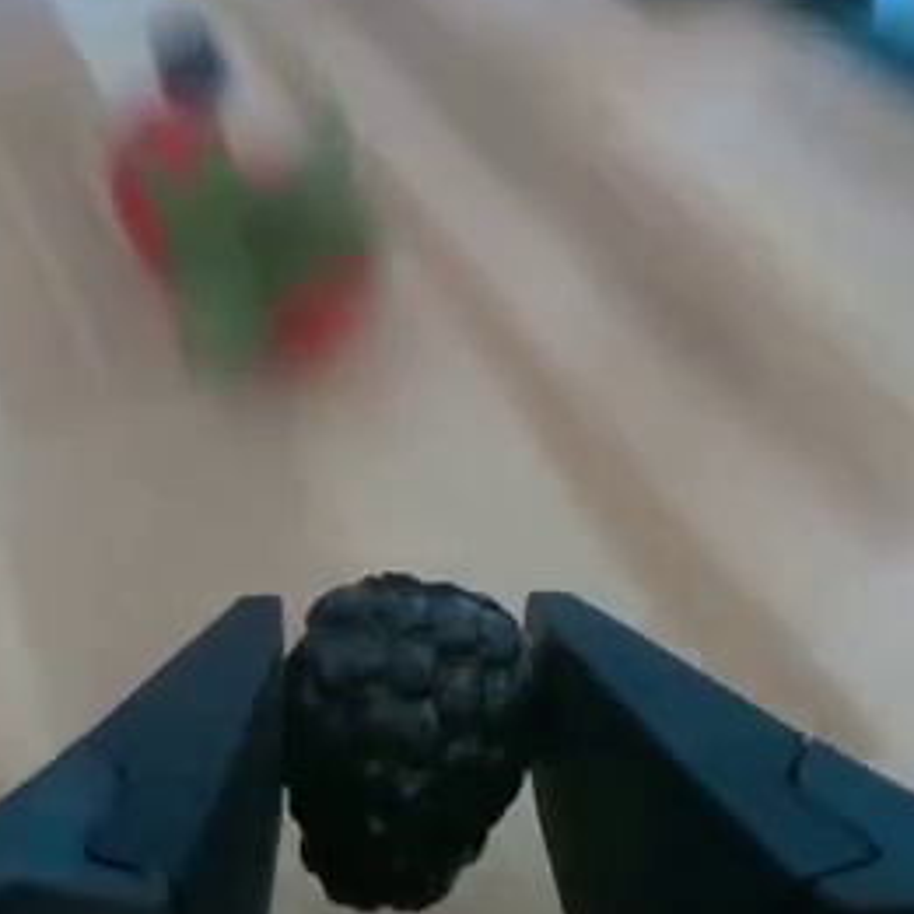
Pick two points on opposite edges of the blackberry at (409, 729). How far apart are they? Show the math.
Actual span ≈ 2.9 cm
Endpoints: (409, 576), (409, 912)
Span in pixels = 912 - 576 = 336 px
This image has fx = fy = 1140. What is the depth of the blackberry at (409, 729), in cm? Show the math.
Depth = focal length * actual span / span in pixels = 1140 * 2.9 / 336 = 9.8 cm
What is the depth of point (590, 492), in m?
0.163
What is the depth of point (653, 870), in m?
0.075
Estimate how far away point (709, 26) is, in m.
0.252
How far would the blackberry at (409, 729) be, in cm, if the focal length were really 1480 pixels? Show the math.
Depth = focal length * actual span / span in pixels = 1480 * 2.9 / 336 = 12.8 cm
